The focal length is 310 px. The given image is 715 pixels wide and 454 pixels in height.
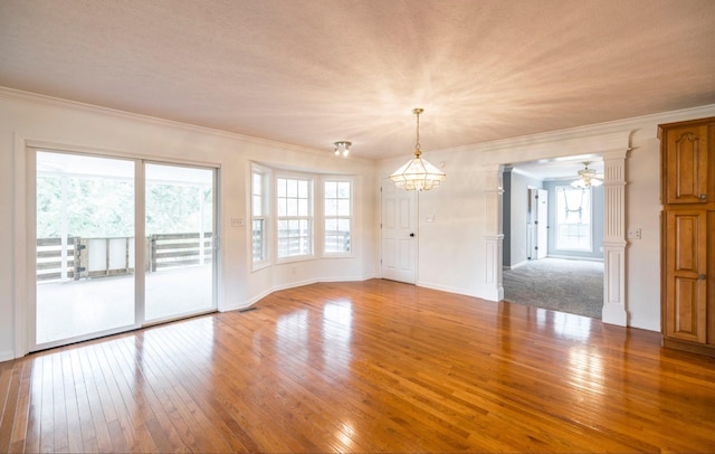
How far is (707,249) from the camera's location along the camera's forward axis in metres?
2.98

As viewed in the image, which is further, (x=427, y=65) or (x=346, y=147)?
(x=346, y=147)

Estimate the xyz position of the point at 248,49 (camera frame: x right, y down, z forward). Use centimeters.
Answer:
(-77, -124, 218)

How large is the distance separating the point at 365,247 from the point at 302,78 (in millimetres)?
4248

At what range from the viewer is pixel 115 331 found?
354cm

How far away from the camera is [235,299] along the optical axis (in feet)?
14.6

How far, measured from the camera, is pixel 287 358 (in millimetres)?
2938

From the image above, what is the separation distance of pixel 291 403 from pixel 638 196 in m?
4.45

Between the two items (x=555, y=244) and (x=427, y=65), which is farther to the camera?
(x=555, y=244)

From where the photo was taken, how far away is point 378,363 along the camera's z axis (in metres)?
2.83

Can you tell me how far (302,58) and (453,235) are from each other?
13.1 ft

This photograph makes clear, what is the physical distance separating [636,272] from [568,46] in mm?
3105

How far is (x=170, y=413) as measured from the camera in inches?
82.8

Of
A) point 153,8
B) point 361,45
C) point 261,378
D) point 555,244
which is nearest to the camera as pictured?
point 153,8

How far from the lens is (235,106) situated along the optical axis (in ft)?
10.8

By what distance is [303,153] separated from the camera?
539 cm

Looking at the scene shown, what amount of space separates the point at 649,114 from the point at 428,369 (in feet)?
12.5

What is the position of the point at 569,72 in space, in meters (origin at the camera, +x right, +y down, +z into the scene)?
(1.70, -1.24, 2.49)

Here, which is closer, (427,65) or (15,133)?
(427,65)

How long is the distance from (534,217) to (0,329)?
1093 cm

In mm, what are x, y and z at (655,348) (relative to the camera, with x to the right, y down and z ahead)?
(3027, 1232, 3154)

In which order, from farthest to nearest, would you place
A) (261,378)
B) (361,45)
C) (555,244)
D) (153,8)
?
(555,244) > (261,378) > (361,45) > (153,8)

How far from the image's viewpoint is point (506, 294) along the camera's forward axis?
530cm
